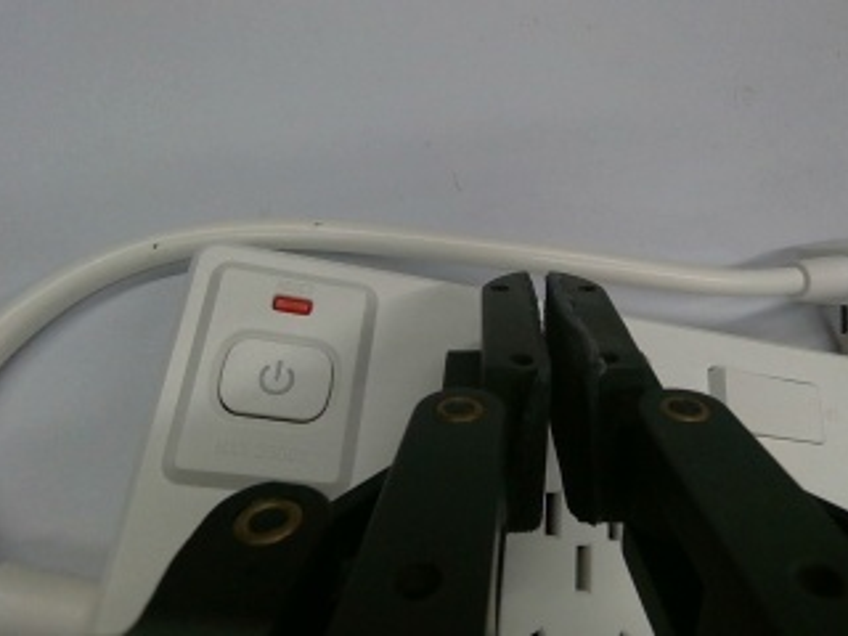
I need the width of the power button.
18 mm
